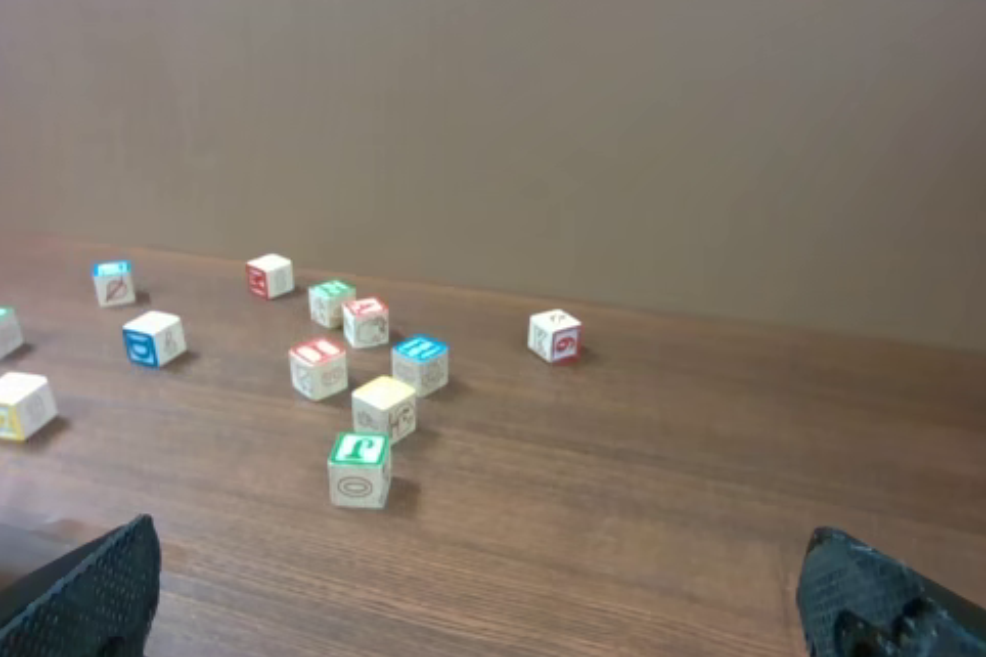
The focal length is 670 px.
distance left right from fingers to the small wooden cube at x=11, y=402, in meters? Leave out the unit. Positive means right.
-0.288
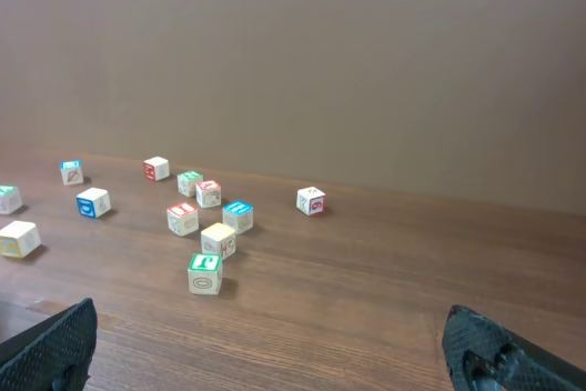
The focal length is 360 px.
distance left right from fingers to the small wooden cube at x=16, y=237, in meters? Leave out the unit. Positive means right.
-0.288
